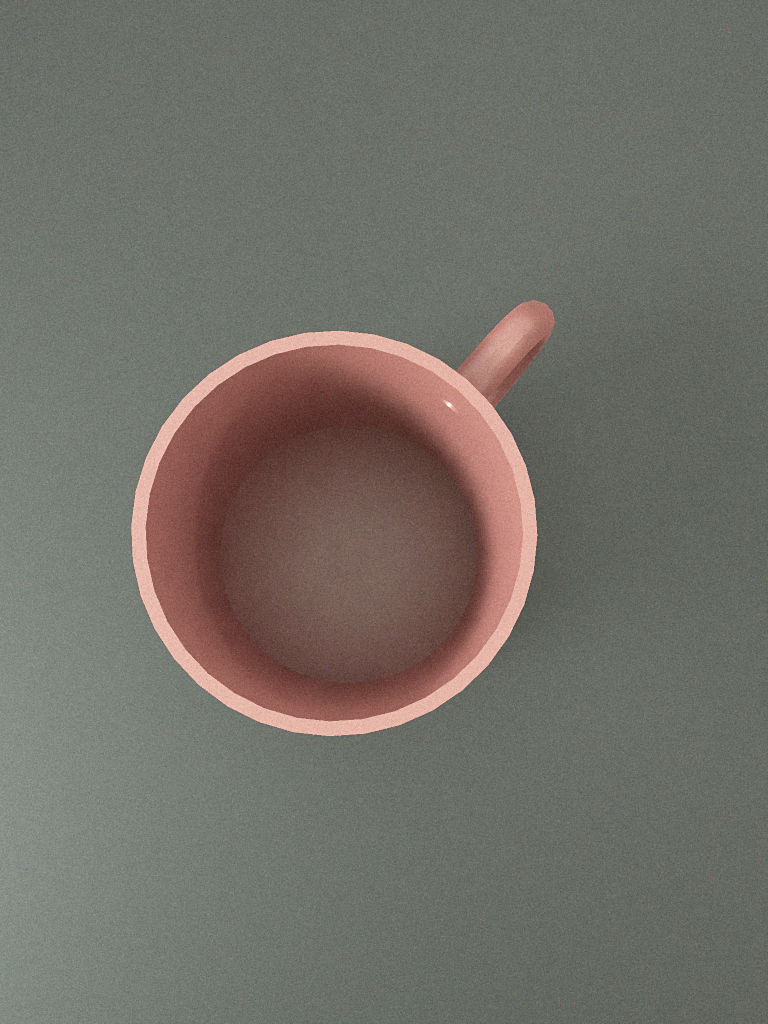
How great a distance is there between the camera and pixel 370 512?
0.346 meters

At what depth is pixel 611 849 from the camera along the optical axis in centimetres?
34.2

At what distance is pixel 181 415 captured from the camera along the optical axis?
238 millimetres

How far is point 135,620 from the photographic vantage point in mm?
348

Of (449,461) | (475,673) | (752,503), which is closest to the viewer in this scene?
(475,673)

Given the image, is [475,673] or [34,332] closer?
[475,673]

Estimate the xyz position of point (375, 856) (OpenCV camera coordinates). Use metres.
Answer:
(-0.003, 0.105, 0.342)

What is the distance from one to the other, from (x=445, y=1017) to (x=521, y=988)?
0.080 ft

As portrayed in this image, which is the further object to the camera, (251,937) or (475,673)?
(251,937)

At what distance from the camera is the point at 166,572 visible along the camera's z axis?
0.254 m

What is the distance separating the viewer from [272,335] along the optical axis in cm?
35.5

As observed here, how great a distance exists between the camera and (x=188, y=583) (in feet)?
0.918

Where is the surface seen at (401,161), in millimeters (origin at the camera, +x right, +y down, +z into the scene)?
(6, -112, 360)

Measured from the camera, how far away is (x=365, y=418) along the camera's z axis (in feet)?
1.090

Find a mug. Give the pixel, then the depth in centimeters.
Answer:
[341, 526], 34.6 centimeters

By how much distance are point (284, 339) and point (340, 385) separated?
0.046 meters

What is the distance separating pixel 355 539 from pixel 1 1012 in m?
0.178
